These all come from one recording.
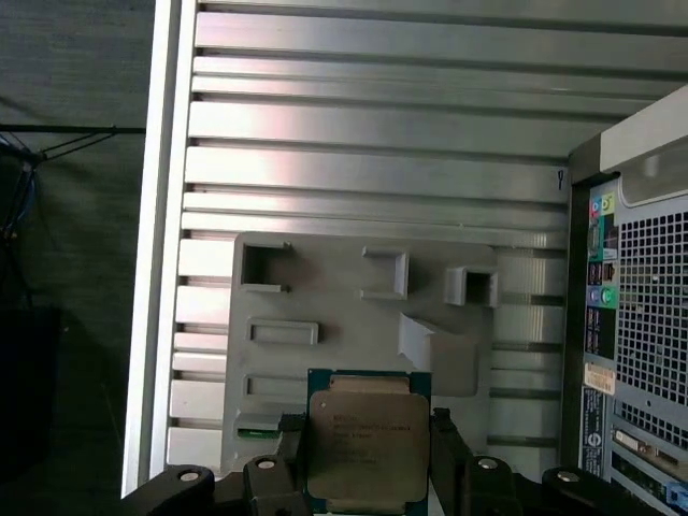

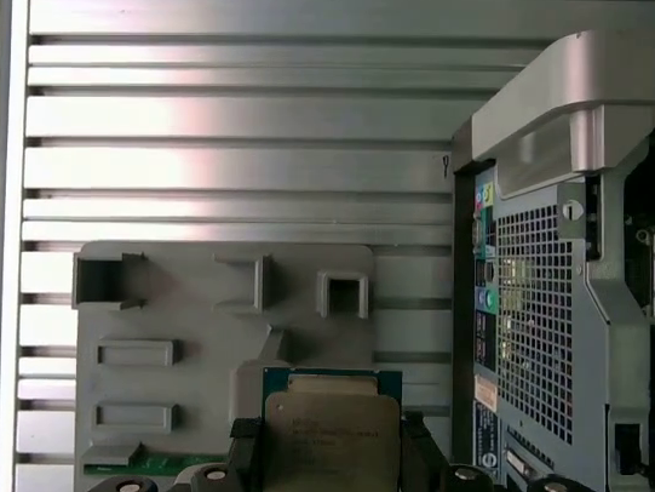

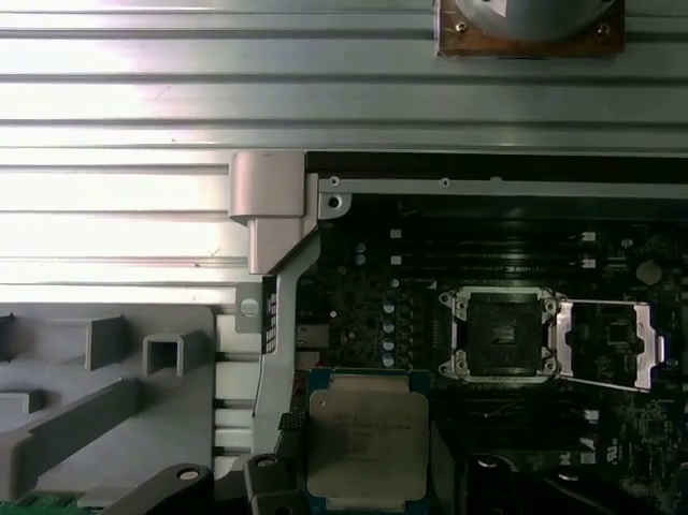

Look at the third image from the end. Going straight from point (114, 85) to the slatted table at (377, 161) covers 122.0 centimeters.
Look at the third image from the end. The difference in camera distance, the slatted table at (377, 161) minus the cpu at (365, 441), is 21.5 centimeters.
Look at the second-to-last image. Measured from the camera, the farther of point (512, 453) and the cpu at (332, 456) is point (512, 453).
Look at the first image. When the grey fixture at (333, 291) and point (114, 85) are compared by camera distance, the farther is point (114, 85).
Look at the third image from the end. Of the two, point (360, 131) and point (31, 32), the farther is point (31, 32).
